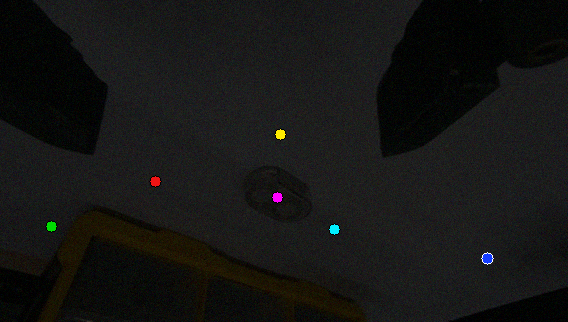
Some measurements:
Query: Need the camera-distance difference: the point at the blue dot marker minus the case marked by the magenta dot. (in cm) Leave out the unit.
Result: 12.9
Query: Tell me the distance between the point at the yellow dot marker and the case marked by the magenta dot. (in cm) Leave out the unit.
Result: 5.7
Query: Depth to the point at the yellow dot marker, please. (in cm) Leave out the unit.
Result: 24.6
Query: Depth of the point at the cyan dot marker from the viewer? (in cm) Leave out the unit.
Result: 34.0
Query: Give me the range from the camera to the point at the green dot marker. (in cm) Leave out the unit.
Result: 31.7
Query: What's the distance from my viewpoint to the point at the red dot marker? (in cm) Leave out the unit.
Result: 27.7
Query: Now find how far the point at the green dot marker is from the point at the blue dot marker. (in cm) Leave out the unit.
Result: 50.2
